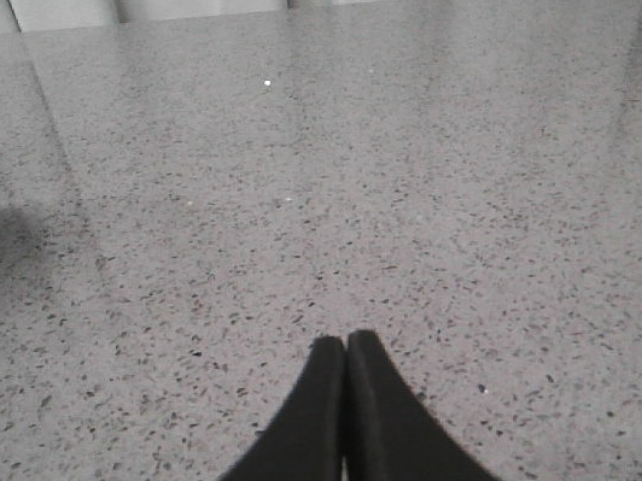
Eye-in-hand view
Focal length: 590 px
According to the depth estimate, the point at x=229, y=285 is 22.7 cm from the camera.
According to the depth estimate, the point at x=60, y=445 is 17.5 cm from the camera.
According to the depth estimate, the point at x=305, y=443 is 7.8 cm from the camera.
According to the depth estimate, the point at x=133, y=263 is 24.6 cm from the camera.
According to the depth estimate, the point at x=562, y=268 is 21.5 cm from the camera.
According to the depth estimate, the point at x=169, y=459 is 16.7 cm from the camera.
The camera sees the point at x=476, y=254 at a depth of 22.7 cm.
